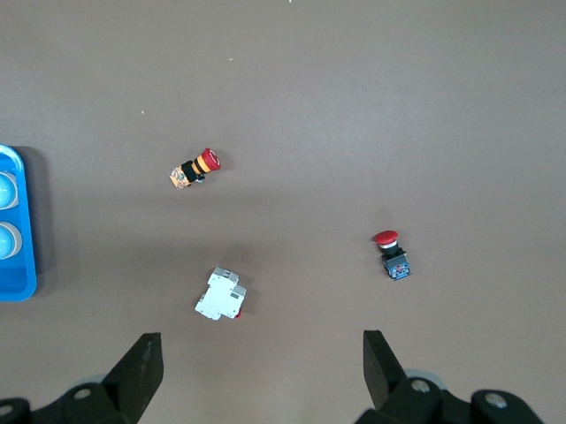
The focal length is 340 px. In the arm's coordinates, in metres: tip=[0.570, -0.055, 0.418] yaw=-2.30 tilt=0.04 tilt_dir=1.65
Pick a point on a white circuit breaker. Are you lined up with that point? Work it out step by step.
White circuit breaker: pixel (223, 299)
Spot straight below the gripper: (283, 212)
Offset right in the picture ≈ -0.101 m
Offset up in the picture ≈ -0.141 m
Picture right, in the arm's axes = (cos(yaw), sin(yaw)) = (cos(-2.30), sin(-2.30)) = (-0.666, -0.746)
Picture up, in the arm's axes = (-sin(yaw), cos(yaw)) = (0.746, -0.666)
Move = offset right × picture right + offset up × picture up = -0.101 × (-0.666, -0.746) + (-0.141) × (0.746, -0.666) = (-0.038, 0.169) m
Target = tip + move = (0.570, -0.055) + (-0.038, 0.169) = (0.532, 0.114) m
Distance to move = √((-0.038)² + 0.169²) = 0.173 m
Lined up (within 0.02 m)? 0.173 ≥ 0.02, so no
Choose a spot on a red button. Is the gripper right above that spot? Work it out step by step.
Red button: pixel (386, 238)
Spot straight below the gripper: (283, 212)
Offset right in the picture ≈ 0.166 m
Offset up in the picture ≈ -0.038 m
Picture right, in the arm's axes = (cos(yaw), sin(yaw)) = (cos(-2.30), sin(-2.30)) = (-0.666, -0.746)
Picture up, in the arm's axes = (-sin(yaw), cos(yaw)) = (0.746, -0.666)
Move = offset right × picture right + offset up × picture up = 0.166 × (-0.666, -0.746) + (-0.038) × (0.746, -0.666) = (-0.139, -0.099) m
Target = tip + move = (0.570, -0.055) + (-0.139, -0.099) = (0.431, -0.154) m
Distance to move = √((-0.139)² + (-0.099)²) = 0.171 m
Lined up (within 0.02 m)? 0.171 ≥ 0.02, so no
